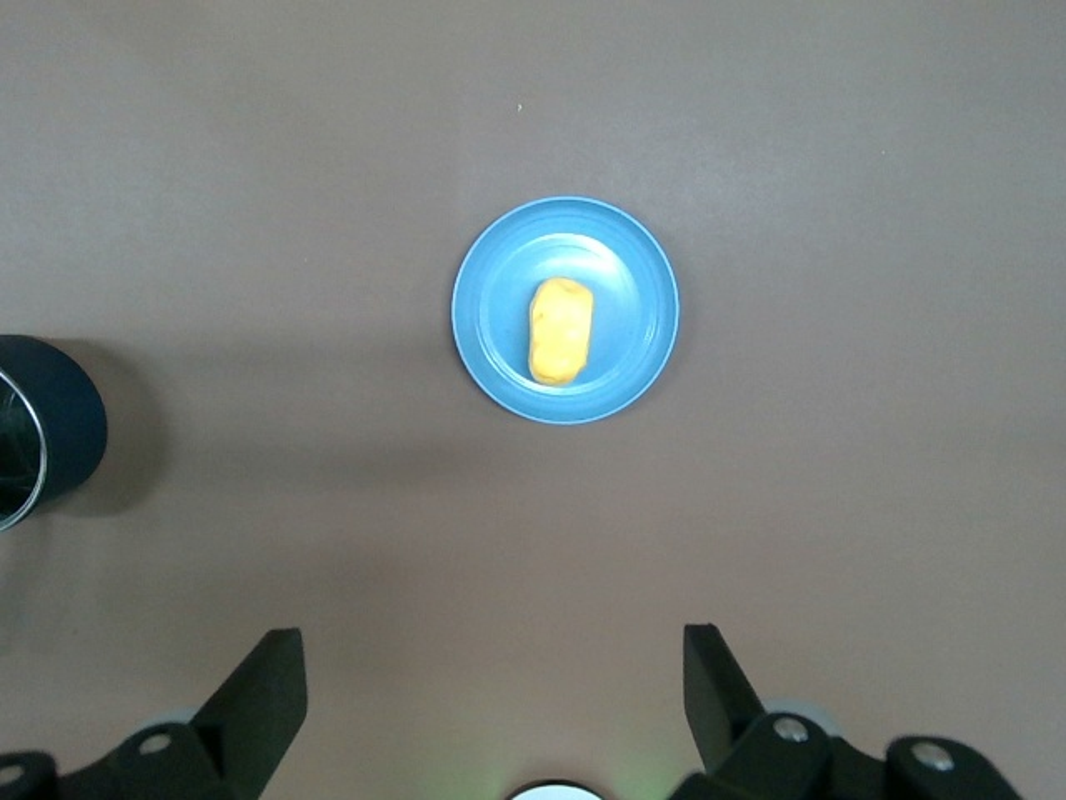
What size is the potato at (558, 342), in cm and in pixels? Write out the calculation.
Actual size: about 9.2 cm
Opposite edges: (554, 386), (564, 278)
Size in the image = sqrt((564 - 554)^2 + (386 - 278)^2) = 108 px
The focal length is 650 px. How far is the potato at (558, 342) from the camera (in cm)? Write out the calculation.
Distance from the camera = focal length * actual size / size in the image = 650 * 9.2 / 108 = 55.4 cm
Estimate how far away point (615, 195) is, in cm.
56.0
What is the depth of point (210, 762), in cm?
10.3
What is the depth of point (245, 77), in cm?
54.4
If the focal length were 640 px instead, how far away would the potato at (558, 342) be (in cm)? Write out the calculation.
Distance from the camera = focal length * actual size / size in the image = 640 * 9.2 / 108 = 54.5 cm
